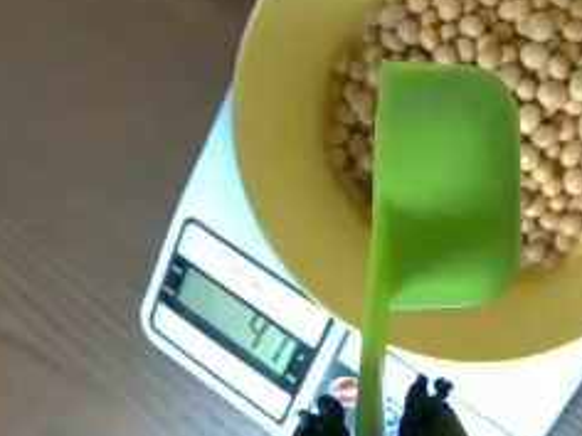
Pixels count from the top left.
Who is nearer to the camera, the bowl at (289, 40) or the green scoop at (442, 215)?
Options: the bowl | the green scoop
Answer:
the green scoop
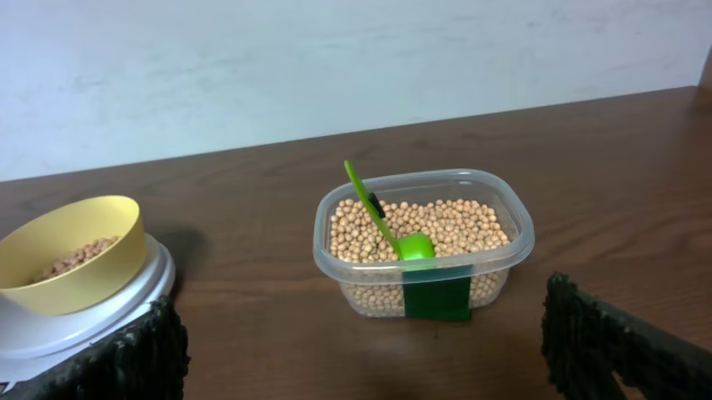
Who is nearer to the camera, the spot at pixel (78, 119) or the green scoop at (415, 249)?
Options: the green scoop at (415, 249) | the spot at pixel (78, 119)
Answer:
the green scoop at (415, 249)
